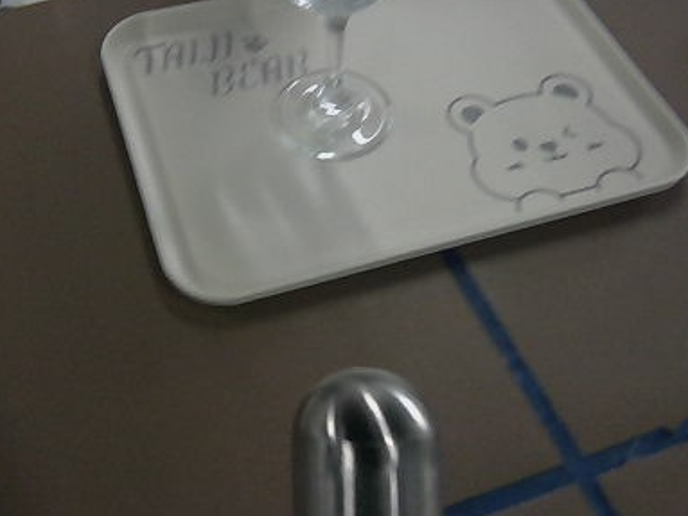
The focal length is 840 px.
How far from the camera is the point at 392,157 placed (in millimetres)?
520

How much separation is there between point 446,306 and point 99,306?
18.8cm

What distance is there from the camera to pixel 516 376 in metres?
0.440

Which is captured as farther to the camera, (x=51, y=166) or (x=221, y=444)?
(x=51, y=166)

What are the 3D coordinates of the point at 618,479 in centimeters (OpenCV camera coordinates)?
(13.2, 10.6, 41.2)

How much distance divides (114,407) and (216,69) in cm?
24.8

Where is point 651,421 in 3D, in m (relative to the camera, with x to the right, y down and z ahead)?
(0.154, 0.082, 0.430)

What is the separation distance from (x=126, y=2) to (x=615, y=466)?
17.26 inches

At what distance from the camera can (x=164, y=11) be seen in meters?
0.574

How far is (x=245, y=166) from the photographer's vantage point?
0.507 meters

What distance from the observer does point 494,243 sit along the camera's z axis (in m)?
0.487

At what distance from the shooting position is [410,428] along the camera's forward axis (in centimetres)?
11.9

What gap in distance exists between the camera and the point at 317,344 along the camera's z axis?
1.446 ft

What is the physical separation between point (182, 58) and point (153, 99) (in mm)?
42

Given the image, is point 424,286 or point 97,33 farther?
point 97,33

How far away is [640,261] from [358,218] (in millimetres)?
163

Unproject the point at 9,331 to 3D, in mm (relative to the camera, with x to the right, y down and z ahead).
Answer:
(-176, 39, 435)

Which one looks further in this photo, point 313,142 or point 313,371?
point 313,142

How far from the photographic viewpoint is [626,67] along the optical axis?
564mm

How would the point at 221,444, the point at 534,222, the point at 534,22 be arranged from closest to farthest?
the point at 221,444 < the point at 534,222 < the point at 534,22

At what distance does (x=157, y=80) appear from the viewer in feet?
1.797

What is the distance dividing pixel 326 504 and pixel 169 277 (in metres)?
0.354

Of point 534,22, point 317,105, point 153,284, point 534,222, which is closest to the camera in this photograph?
point 153,284
